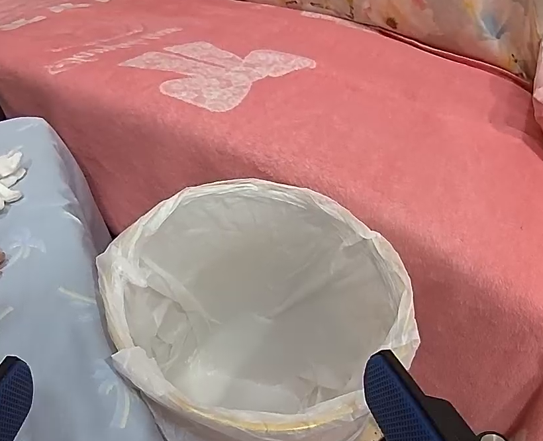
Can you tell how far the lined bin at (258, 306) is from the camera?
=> Roughly 484 mm.
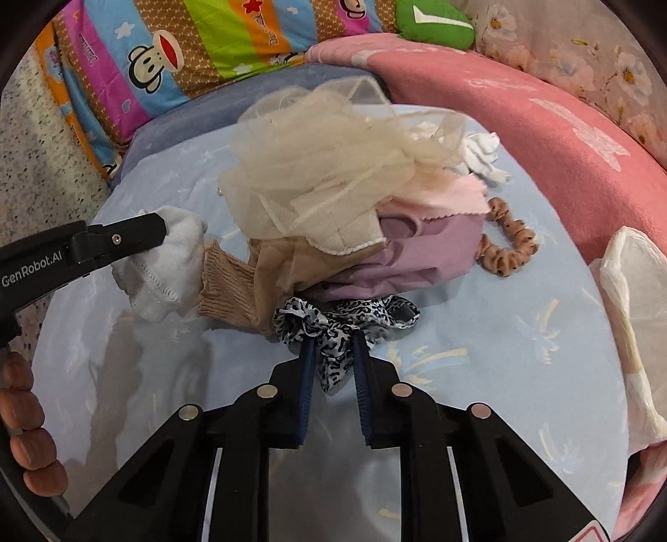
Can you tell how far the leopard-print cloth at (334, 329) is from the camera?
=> Roughly 119 mm.
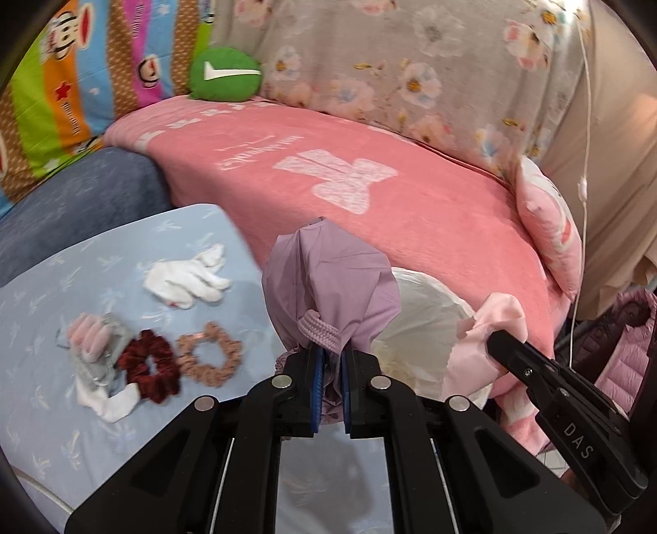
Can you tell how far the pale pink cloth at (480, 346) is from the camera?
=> Roughly 133 mm.
